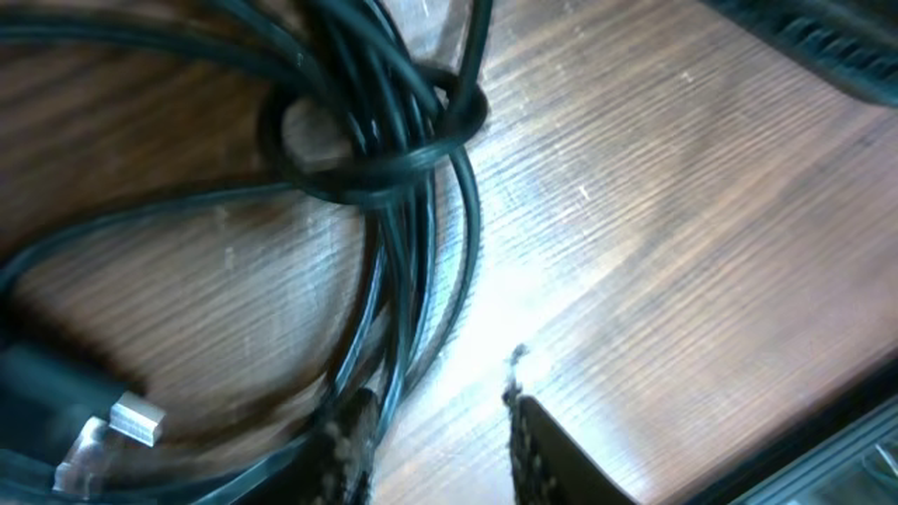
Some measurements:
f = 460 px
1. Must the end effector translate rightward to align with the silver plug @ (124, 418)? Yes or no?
no
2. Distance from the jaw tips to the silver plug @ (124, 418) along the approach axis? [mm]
approx. 13 millimetres
